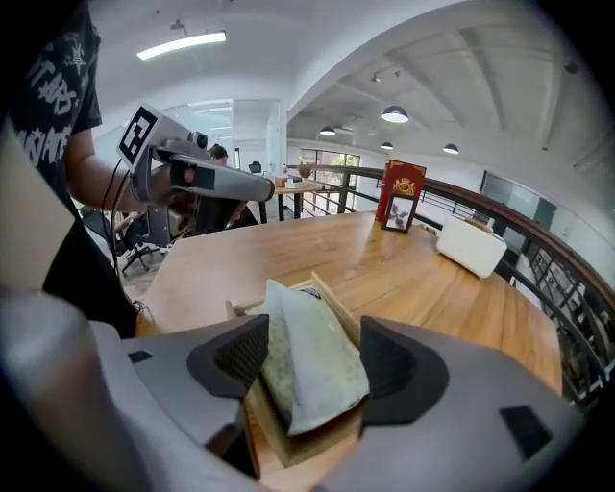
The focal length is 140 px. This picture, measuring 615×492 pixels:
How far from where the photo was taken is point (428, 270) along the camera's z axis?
339 millimetres

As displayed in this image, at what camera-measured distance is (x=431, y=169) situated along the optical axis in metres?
4.270

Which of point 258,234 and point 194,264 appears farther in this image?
point 258,234

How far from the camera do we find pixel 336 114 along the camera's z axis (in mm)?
4225

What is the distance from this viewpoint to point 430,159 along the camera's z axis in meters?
4.148

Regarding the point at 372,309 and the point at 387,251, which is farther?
the point at 387,251

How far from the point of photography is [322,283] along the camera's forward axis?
0.180 meters

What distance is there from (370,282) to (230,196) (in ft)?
0.999

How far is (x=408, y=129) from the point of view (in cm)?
405.9

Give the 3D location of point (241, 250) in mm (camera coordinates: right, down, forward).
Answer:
(-194, 13, 392)

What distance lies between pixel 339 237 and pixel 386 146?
6788 millimetres

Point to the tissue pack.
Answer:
[312, 380]

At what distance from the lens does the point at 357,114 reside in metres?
4.145

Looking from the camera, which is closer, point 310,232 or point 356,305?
point 356,305

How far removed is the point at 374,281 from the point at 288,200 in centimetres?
350.4

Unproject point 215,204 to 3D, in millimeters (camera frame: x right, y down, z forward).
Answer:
(-118, -52, 160)

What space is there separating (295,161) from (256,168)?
64.62 inches

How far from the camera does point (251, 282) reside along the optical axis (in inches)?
11.36
